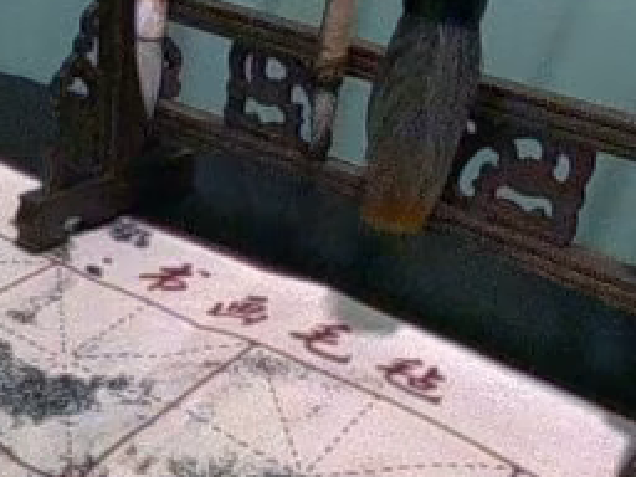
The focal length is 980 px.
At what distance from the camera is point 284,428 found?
1.034ft

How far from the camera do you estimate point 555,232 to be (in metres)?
0.324

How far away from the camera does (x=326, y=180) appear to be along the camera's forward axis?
14.36 inches

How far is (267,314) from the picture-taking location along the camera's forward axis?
1.229 feet

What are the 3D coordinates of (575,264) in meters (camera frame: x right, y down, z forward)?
(0.079, 0.009, 0.321)

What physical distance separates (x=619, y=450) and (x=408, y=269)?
0.122 m

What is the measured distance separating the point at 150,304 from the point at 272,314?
47mm

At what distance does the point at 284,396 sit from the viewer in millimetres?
329

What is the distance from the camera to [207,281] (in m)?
0.392

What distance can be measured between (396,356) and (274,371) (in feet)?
0.155

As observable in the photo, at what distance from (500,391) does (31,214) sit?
7.73 inches

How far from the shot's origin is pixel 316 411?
32.5 centimetres

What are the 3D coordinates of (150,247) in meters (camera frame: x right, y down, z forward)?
(-0.072, 0.004, 0.412)

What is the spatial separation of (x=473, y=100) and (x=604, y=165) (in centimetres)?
14.8

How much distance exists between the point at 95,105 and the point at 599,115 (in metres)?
0.198

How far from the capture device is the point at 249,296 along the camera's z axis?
38.7 centimetres

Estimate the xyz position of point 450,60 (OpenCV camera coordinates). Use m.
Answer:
(0.038, -0.052, 0.299)

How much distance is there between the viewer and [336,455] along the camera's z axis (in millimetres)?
306
